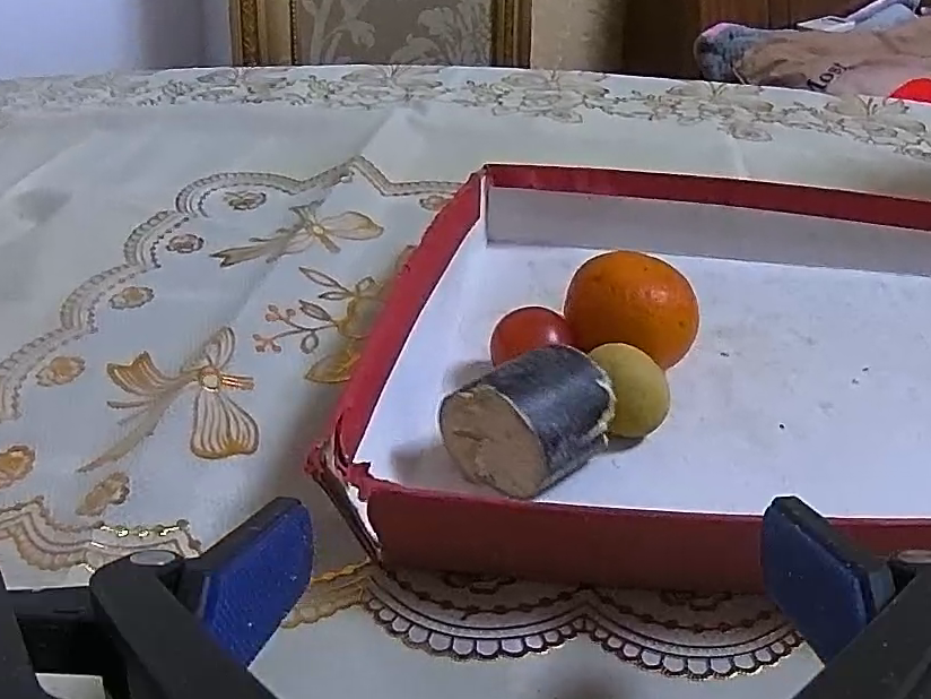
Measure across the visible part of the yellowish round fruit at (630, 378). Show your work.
True size: about 2.7 cm
Edge pixels: (621, 343), (646, 434)
Size in the image = sqrt((646 - 621)^2 + (434 - 343)^2) = 94 px
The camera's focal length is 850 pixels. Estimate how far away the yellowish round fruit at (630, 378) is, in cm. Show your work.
Depth = focal length * true size / size in the image = 850 * 2.7 / 94 = 24.4 cm
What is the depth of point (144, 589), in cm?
8.6
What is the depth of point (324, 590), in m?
0.193
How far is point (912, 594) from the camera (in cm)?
8.6
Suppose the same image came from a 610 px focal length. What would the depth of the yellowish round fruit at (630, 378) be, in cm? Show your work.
Depth = focal length * true size / size in the image = 610 * 2.7 / 94 = 17.5 cm
